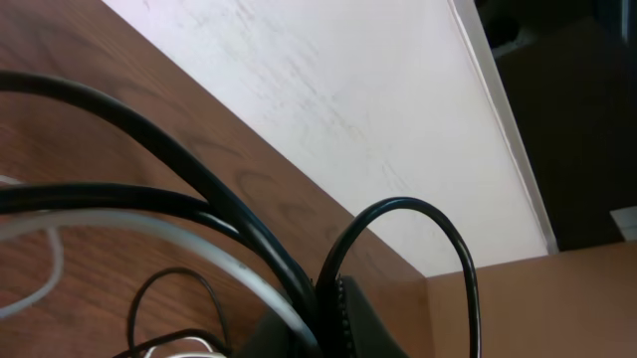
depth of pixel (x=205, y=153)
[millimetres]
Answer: 464 mm
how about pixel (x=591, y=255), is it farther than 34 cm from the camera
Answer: Yes
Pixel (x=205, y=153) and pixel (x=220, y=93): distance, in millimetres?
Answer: 108 mm
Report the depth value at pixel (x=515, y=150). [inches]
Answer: 23.3 in
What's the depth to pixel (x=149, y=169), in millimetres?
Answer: 386 mm
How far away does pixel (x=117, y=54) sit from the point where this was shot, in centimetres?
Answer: 39.7 cm
